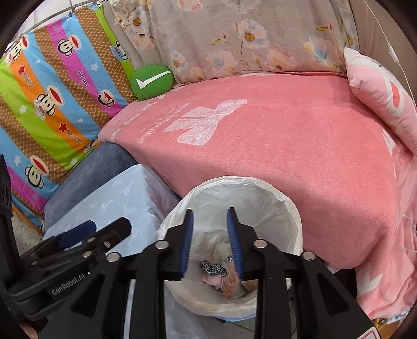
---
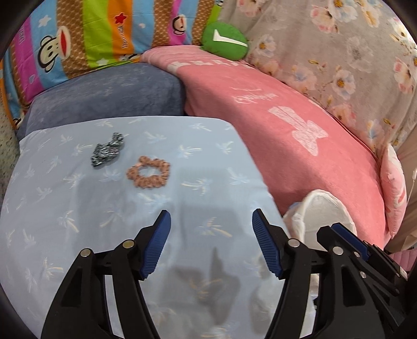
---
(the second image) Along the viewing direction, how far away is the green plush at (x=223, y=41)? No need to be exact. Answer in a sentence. The depth of the green plush at (x=223, y=41) is 85 centimeters.
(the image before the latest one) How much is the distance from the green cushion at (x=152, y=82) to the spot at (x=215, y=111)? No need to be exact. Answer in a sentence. From the green cushion at (x=152, y=82) to the spot at (x=215, y=111) it is 84 centimeters.
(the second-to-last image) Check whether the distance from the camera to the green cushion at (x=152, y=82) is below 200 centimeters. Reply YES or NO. YES
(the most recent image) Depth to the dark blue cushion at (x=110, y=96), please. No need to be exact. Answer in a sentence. The camera is separated from the dark blue cushion at (x=110, y=96) by 45 centimeters.
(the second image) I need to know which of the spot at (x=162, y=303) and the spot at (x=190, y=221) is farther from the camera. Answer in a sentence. In terms of distance to the camera, between the spot at (x=162, y=303) and the spot at (x=190, y=221) the larger belongs to the spot at (x=190, y=221).
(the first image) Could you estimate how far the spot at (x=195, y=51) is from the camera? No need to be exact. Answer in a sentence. In camera coordinates, the spot at (x=195, y=51) has a depth of 79 centimeters.
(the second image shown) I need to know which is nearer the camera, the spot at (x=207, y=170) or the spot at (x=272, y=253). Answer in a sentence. Of the spot at (x=207, y=170) and the spot at (x=272, y=253), the lower depth value goes to the spot at (x=272, y=253).
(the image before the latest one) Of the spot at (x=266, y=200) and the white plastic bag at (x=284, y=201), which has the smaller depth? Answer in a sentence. The nearer to the camera, of the spot at (x=266, y=200) and the white plastic bag at (x=284, y=201), is the white plastic bag at (x=284, y=201).
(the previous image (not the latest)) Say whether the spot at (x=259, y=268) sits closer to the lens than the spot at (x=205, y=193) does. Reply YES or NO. YES
